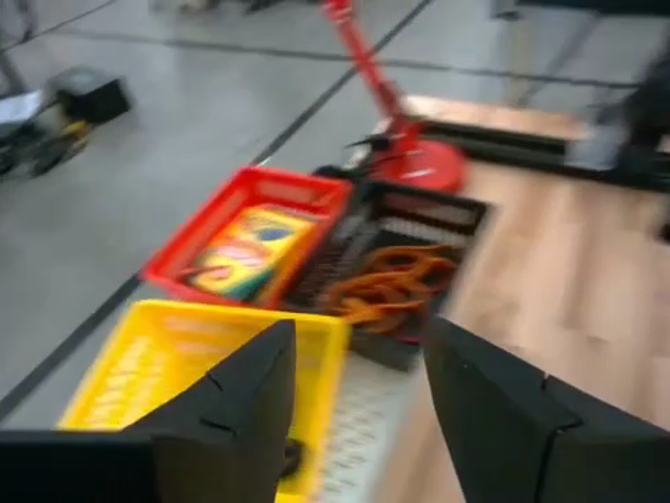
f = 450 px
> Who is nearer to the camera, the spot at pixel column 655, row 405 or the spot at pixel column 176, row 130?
The spot at pixel column 655, row 405.
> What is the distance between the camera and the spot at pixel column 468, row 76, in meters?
About 2.72 m.
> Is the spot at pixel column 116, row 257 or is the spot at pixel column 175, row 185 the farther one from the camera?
The spot at pixel column 175, row 185.
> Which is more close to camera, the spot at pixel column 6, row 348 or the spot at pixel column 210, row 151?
The spot at pixel column 6, row 348.
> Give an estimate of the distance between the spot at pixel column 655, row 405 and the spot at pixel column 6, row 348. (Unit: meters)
About 2.01 m.
